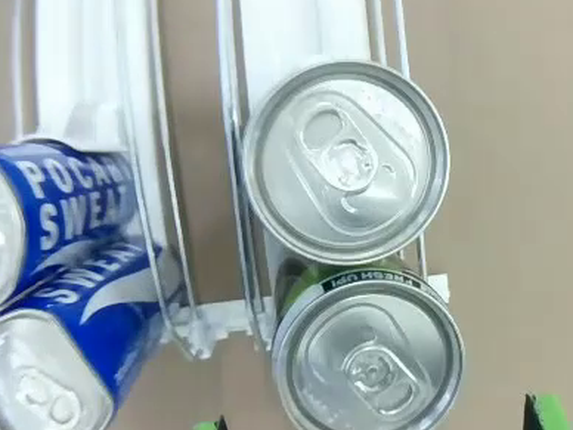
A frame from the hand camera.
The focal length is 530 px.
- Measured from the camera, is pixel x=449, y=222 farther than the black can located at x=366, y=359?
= Yes.
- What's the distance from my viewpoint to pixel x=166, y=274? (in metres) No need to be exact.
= 0.26
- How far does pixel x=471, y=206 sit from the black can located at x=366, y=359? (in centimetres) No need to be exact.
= 17
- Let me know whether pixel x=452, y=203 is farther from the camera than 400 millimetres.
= No.
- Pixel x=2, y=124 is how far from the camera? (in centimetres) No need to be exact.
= 28
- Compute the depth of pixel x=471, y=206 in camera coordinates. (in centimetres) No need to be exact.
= 28
